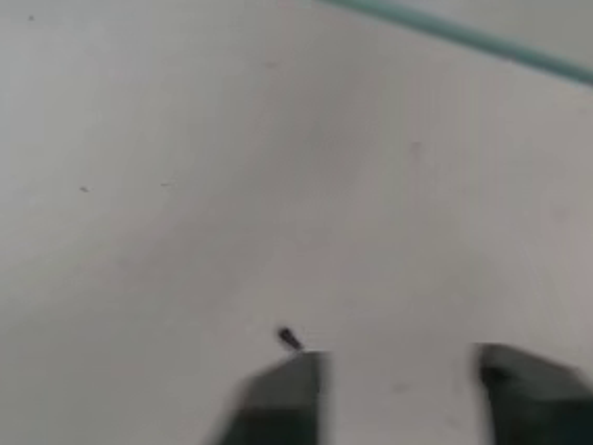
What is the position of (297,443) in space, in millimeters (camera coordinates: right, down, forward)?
(0, 21, 75)

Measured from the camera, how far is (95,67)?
140 mm

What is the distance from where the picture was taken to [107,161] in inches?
5.27

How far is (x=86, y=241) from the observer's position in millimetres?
127

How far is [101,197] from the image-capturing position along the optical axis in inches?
5.16

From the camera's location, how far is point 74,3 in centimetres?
14.3

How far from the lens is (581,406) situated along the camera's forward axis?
0.247 ft

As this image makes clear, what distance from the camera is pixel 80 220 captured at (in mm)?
128

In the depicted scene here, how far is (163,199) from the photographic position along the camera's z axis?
133mm

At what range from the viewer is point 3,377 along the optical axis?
0.373ft
